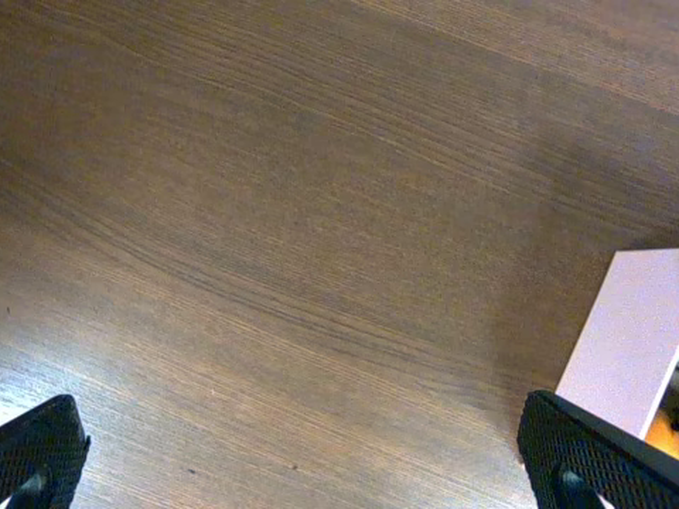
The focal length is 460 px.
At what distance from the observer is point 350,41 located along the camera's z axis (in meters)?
0.382

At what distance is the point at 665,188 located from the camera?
14.96 inches

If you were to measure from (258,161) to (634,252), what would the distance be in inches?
11.62

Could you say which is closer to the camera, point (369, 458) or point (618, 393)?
point (618, 393)

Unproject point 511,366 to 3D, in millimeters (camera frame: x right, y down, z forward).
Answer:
(136, 89, 374)

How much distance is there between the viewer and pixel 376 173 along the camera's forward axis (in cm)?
37.8

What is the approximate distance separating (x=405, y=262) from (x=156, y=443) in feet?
0.833

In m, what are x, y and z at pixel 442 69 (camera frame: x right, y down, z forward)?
(0.083, -0.151, 0.382)

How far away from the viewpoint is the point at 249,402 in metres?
0.371

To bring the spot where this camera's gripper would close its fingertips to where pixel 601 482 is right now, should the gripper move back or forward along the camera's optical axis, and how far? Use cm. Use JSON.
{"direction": "back", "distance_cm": 2.0}

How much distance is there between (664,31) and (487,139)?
0.540 ft

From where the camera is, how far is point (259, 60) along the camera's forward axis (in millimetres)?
381

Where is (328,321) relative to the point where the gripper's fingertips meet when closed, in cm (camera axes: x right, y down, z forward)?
(-0.2, 2.1, 27.9)

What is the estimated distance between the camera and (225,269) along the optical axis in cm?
37.5

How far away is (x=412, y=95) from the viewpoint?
0.381 m

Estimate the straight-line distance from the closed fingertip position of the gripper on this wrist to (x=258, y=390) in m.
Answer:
0.293

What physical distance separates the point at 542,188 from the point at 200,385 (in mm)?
320

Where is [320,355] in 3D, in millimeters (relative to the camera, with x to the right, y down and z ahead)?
(-16, 82, 373)

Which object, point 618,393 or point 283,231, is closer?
point 618,393

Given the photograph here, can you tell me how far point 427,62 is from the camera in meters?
0.382

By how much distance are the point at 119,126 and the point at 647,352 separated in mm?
422

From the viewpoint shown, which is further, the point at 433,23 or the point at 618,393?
the point at 433,23

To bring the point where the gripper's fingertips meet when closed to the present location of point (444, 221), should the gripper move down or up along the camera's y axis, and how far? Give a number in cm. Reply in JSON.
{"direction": "up", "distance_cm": 6.1}

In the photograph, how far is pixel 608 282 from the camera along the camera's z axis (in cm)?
36.7

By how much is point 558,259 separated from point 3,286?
463 mm
